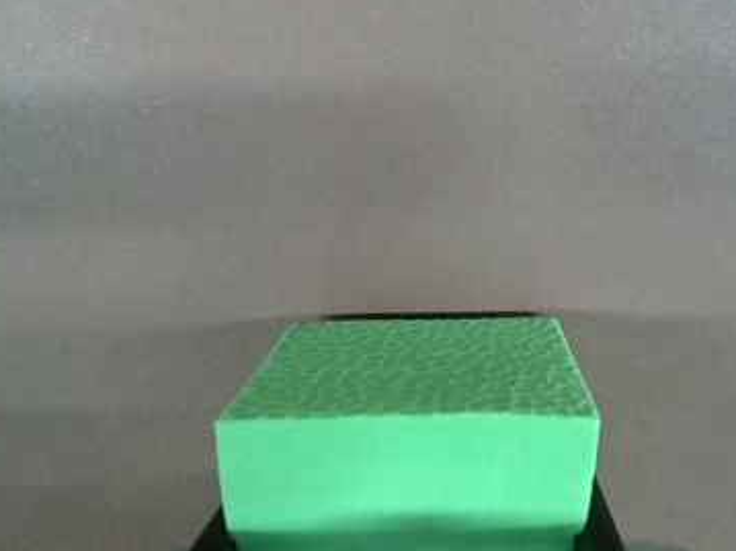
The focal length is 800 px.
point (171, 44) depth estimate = 7.2in
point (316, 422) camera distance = 4.9in
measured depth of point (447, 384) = 5.4in
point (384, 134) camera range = 7.2in
